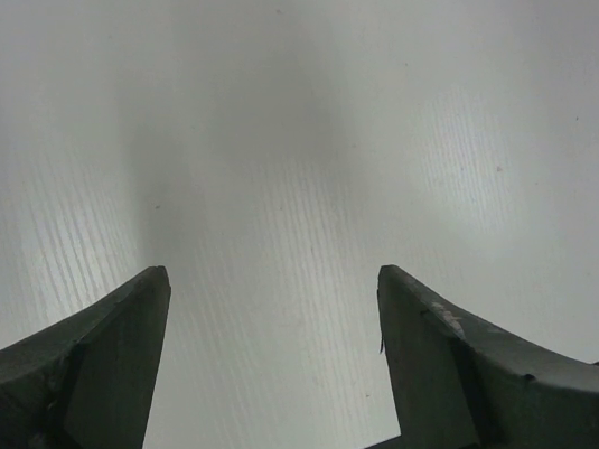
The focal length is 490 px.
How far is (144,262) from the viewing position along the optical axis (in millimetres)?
259

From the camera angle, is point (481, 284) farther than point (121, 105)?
Yes

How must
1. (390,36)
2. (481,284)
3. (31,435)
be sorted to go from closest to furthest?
(31,435) → (390,36) → (481,284)

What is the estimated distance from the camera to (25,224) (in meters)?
0.240

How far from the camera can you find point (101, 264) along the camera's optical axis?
0.828 ft

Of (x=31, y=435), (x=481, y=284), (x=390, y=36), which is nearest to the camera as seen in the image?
(x=31, y=435)

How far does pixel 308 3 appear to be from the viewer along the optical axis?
0.273 m

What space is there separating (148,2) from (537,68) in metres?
0.247

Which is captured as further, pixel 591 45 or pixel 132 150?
pixel 591 45

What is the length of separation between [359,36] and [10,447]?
0.273 metres

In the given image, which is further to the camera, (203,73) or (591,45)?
(591,45)

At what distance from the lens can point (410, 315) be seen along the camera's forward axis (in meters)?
0.112

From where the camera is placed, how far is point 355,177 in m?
0.290

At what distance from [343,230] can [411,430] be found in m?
0.179

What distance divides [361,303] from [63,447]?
0.236 m

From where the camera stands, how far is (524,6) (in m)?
0.313

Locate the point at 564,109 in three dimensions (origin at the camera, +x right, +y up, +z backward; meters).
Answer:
(0.177, 0.077, -0.328)

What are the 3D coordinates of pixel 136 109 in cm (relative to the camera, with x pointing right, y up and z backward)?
(-8.7, 6.1, -25.1)

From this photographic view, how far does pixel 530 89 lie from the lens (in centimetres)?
31.9

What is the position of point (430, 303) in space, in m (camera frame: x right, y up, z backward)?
(0.029, -0.018, -0.110)

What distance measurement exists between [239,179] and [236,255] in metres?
0.043

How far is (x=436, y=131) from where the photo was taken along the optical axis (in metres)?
0.302

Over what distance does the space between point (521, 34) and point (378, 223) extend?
0.512ft
